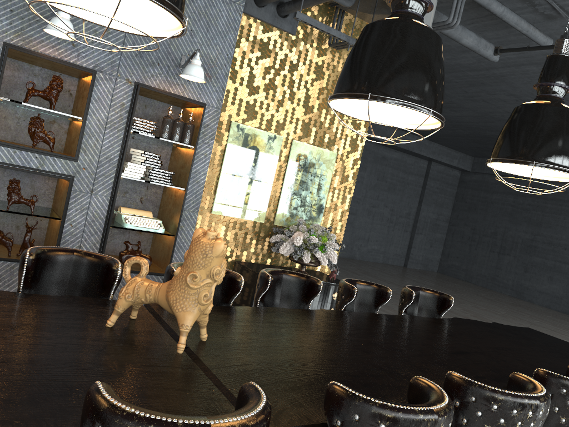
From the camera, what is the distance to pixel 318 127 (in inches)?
246

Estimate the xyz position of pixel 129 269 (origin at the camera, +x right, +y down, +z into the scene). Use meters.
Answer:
(-0.70, 0.28, 2.23)

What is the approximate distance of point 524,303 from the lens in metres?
14.7

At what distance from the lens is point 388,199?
16527mm

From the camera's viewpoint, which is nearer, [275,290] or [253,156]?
[275,290]

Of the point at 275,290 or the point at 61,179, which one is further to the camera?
the point at 61,179

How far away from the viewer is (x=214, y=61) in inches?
201

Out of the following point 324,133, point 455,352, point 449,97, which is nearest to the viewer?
point 455,352

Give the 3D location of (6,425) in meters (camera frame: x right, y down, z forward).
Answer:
(-0.71, 0.55, 1.26)

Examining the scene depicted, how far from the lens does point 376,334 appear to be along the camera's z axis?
3057 millimetres

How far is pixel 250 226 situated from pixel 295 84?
5.89 feet

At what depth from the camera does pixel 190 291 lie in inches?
80.9

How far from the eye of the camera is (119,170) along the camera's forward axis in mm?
4724

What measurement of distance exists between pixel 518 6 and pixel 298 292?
4.43 metres

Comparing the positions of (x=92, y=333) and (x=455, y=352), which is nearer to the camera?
(x=92, y=333)

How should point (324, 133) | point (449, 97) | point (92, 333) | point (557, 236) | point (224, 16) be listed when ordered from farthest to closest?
1. point (557, 236)
2. point (449, 97)
3. point (324, 133)
4. point (224, 16)
5. point (92, 333)

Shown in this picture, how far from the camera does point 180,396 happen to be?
5.39 ft

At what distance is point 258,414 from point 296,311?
1936mm

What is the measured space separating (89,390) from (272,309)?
1923mm

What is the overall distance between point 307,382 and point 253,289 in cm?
343

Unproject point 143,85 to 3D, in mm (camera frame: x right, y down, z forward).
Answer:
(-1356, -1185, 4744)

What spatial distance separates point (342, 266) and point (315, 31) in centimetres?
851

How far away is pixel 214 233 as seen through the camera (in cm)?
207
